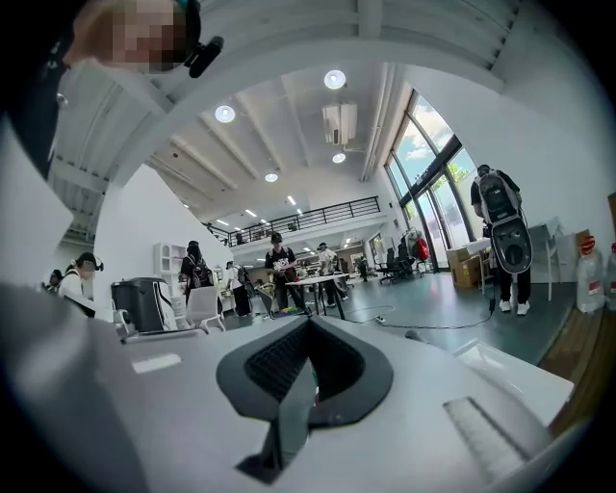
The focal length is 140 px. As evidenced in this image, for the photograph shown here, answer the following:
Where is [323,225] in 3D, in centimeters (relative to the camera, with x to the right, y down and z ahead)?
(53.0, -66.8, 590.7)

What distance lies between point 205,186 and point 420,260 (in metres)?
9.503

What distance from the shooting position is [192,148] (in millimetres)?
3988

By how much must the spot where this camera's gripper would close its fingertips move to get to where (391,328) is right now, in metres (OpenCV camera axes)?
(0.932, 0.950, 1.291)

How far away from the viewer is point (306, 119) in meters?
4.041

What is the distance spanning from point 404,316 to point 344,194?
18.444 ft

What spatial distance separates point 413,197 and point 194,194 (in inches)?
378.58

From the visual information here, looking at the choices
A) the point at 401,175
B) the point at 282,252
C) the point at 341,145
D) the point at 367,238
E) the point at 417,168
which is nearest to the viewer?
the point at 282,252

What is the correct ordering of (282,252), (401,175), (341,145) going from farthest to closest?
(341,145)
(401,175)
(282,252)

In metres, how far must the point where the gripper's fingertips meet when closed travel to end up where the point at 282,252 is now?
2.306

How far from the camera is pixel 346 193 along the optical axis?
6.254 m

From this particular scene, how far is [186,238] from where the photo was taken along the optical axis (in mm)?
2932

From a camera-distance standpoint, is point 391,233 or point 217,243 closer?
point 217,243

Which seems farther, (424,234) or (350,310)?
(424,234)

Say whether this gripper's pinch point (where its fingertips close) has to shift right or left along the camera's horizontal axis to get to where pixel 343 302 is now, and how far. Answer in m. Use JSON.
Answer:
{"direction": "right", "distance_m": 0.746}

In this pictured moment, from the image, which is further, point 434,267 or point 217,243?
point 217,243

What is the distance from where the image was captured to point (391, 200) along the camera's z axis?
4.796 metres

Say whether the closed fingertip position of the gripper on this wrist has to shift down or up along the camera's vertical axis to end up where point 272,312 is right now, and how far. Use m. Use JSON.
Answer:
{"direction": "down", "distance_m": 0.780}

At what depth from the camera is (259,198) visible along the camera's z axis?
695.7 cm

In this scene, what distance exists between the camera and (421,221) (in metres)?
3.621

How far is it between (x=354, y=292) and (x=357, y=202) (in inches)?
153.70

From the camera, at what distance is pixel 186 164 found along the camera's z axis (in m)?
4.566

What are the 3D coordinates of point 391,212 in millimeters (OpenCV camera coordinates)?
(3026, -1120, 4999)

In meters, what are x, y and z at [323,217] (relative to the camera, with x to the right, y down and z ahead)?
(0.555, -1.075, 6.165)

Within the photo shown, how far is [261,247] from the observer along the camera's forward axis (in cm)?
619.8

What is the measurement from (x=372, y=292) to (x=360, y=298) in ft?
1.840

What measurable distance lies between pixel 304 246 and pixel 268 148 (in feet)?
14.457
